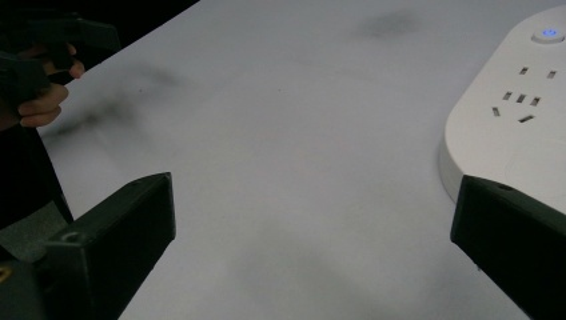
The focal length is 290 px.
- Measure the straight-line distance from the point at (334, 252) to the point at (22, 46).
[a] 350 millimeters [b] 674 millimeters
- a
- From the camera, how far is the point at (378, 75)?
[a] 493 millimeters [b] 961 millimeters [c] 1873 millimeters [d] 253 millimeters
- d
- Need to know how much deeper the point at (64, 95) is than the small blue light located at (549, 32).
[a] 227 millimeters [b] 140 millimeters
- b
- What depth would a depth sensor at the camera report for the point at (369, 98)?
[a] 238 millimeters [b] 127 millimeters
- a
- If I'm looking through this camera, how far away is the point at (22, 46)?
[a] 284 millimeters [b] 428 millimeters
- a
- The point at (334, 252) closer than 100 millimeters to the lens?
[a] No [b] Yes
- a
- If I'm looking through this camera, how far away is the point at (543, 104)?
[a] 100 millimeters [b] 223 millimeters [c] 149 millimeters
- c
